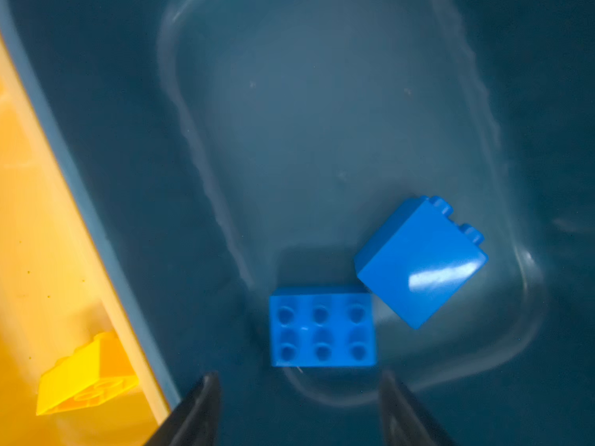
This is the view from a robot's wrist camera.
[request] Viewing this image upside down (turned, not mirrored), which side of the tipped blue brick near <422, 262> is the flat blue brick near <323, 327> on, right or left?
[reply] right
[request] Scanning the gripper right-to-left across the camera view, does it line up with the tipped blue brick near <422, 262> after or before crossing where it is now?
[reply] before
